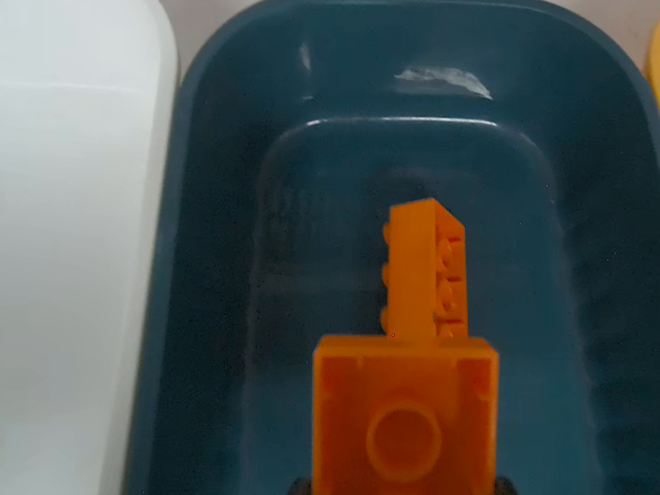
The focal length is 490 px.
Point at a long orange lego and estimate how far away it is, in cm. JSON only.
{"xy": [409, 386], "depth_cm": 8.4}
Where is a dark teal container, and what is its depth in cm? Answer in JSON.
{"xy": [360, 100], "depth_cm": 22.0}
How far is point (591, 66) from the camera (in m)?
0.188
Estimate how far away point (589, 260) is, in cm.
20.5
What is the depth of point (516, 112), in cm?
22.5
